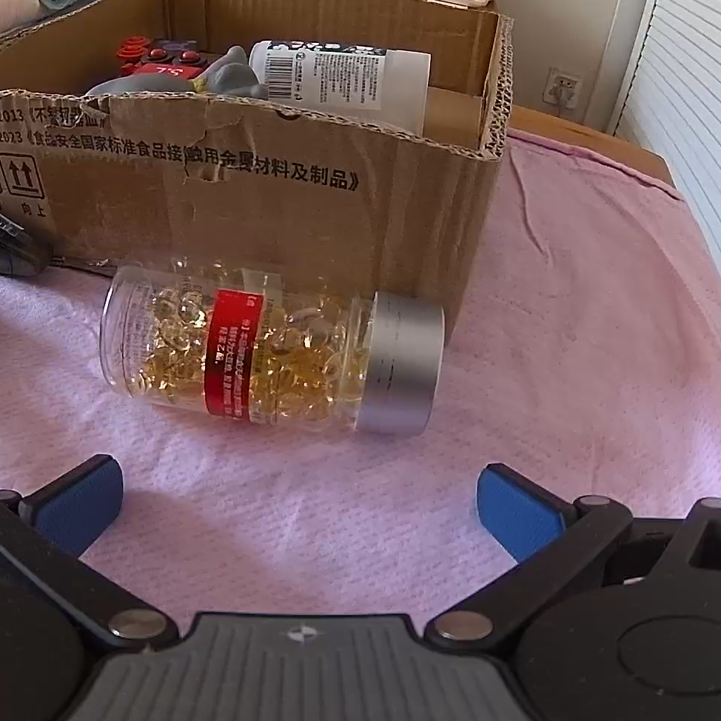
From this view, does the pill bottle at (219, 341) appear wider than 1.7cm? Yep.
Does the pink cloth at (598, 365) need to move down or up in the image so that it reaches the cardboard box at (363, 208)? Up.
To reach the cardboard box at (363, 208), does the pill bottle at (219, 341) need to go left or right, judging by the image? Right.
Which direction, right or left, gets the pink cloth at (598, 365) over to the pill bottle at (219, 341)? Left.
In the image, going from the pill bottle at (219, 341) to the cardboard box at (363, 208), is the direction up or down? Up.
